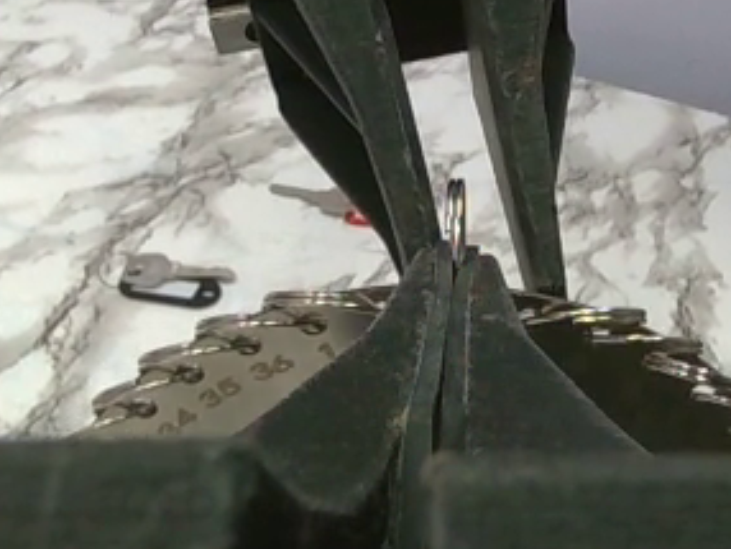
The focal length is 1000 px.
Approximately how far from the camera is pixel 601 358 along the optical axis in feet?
0.53

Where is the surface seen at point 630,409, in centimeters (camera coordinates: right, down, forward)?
(4.3, 2.2, 16.2)

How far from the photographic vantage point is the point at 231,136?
2.033ft

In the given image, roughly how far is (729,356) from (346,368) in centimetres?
41.7

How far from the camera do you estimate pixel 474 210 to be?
1.871 feet

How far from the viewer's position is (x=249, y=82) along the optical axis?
0.68 m

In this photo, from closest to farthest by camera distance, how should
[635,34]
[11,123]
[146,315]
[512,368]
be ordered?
[512,368] < [146,315] < [11,123] < [635,34]

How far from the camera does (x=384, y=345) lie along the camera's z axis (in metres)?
0.11

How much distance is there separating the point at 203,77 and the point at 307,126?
1.619ft

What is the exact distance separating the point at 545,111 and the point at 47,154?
0.48 metres

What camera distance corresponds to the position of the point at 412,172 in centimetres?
16.2

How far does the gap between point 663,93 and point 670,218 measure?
0.716 ft

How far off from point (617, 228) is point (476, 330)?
46.9 cm

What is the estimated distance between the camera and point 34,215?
0.54 m

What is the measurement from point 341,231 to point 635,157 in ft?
0.69

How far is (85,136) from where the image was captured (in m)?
0.61

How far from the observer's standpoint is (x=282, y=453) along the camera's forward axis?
0.08 metres

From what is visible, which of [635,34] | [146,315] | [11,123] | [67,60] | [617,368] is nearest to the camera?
[617,368]

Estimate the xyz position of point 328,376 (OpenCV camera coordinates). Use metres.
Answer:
(-0.003, 0.010, 0.100)

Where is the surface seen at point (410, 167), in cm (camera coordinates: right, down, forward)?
(0.7, -1.7, 16.2)

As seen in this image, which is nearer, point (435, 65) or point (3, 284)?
point (3, 284)

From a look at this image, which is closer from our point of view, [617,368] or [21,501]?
[21,501]

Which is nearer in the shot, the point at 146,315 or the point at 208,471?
the point at 208,471
